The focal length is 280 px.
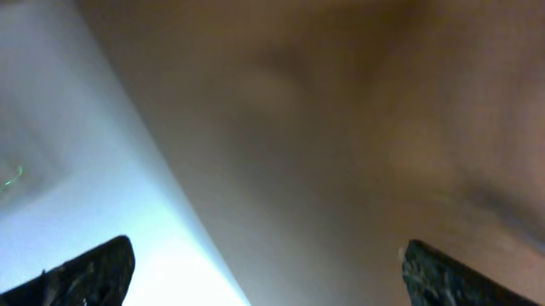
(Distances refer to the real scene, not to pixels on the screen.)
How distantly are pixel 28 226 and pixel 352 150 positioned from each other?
0.481 m

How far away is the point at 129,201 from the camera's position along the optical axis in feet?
1.577

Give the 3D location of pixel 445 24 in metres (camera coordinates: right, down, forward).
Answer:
(0.053, -0.039, 0.083)

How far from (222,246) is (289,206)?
0.268m

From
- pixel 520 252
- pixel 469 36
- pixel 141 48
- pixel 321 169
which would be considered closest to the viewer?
pixel 469 36

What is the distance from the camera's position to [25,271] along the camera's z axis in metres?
0.396

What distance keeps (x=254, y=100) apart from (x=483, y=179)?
119mm

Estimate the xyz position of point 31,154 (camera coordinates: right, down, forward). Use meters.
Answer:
(-0.345, 0.003, 0.395)

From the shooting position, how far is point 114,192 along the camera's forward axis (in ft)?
1.526

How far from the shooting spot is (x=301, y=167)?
0.174m

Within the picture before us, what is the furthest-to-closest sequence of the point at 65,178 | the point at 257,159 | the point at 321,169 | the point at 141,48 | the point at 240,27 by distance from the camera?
the point at 65,178, the point at 141,48, the point at 257,159, the point at 321,169, the point at 240,27

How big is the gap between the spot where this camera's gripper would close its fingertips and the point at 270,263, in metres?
0.256

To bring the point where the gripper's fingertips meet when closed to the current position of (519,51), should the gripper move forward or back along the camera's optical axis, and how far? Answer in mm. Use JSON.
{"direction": "back", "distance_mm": 19}

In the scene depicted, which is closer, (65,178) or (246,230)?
(246,230)

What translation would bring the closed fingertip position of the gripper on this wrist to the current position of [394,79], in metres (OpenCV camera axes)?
(0.047, -0.062, 0.008)

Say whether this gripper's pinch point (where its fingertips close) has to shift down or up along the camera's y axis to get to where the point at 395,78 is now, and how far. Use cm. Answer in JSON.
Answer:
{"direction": "up", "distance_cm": 6.2}

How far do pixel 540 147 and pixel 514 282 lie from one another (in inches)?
2.76

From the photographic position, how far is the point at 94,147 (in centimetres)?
44.6

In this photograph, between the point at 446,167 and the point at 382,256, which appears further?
the point at 382,256

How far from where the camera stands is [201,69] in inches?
7.42

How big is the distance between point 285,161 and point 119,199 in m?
0.400

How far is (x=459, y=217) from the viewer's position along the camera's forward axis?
118 millimetres

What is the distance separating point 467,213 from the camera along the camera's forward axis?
11.5 centimetres

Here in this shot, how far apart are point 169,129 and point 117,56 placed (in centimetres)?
9.0

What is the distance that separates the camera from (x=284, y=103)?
0.498 ft

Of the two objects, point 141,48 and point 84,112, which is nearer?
point 141,48

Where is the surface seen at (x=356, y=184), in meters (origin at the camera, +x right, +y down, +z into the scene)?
(0.047, 0.018, 0.150)
